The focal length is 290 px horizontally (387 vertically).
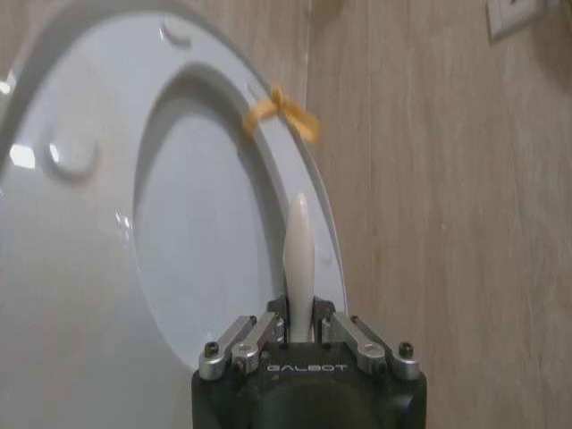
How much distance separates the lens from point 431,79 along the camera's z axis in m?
0.721

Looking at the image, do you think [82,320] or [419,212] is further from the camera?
[419,212]

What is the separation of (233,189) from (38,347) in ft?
0.880

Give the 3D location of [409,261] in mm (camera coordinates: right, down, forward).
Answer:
(276, 75, 662)

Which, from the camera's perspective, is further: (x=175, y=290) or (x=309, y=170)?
(x=309, y=170)

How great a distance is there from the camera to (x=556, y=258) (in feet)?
1.593

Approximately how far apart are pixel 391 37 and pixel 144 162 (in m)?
0.758

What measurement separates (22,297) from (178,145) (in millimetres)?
235

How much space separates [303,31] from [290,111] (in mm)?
725

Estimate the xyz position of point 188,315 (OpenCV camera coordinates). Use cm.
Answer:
(-11.7, 8.5, 33.5)

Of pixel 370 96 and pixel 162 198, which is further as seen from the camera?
pixel 370 96

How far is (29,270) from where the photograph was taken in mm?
196

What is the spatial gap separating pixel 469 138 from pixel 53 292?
0.725 meters

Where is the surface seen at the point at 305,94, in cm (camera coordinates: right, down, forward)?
(5.9, -34.2, 107.2)

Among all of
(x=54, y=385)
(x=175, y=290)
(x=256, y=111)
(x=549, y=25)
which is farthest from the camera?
(x=549, y=25)

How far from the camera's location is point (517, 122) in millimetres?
572

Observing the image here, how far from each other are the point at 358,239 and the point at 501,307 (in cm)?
33.3

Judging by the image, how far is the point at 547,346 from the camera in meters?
0.470

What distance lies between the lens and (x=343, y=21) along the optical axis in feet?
3.279

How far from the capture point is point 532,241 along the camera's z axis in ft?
1.681

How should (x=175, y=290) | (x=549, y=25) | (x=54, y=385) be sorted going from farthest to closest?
(x=549, y=25), (x=175, y=290), (x=54, y=385)

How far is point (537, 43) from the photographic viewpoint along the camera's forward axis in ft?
1.883

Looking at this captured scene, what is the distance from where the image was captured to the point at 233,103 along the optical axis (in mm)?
449
